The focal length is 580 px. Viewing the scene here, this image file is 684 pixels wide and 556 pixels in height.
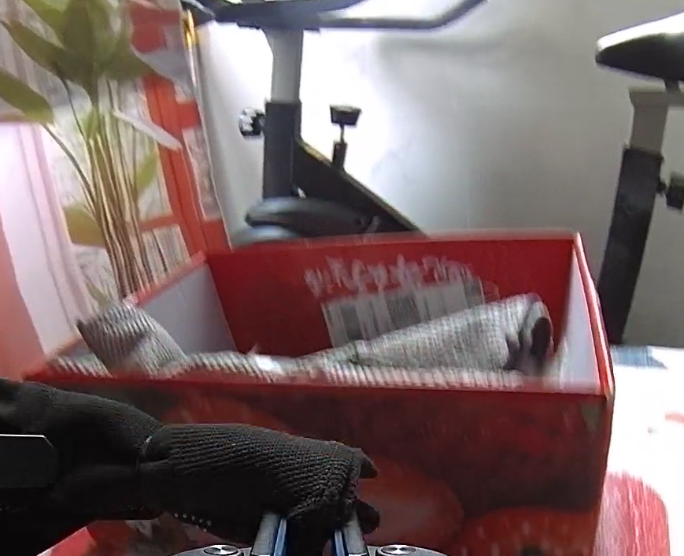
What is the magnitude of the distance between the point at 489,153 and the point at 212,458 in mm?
1128

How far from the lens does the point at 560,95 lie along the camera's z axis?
3.525 feet

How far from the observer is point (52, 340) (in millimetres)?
669

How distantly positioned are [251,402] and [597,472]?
0.155 meters

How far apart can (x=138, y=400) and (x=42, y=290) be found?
46.3 cm

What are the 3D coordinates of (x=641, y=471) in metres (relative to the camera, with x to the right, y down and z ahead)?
(0.203, 0.120, 0.341)

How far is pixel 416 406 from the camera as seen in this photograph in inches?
9.14

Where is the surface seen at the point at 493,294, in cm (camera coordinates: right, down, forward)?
(11.6, 1.0, 44.0)

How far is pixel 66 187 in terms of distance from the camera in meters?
0.692

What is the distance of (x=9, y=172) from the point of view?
0.612 metres

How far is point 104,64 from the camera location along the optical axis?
741mm

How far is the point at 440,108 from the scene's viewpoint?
3.872ft

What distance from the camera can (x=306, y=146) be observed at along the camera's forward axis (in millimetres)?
1028

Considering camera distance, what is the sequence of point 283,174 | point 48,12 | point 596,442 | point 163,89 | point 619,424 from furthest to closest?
point 283,174 → point 163,89 → point 48,12 → point 619,424 → point 596,442

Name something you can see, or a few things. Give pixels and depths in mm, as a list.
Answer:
- open box [494, 417]: 222 mm
- plant [83, 71]: 707 mm
- exercise bike [280, 150]: 1030 mm

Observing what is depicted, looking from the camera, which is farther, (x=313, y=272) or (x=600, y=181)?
(x=600, y=181)

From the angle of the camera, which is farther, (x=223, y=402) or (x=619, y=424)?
(x=619, y=424)

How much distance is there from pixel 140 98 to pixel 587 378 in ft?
2.491
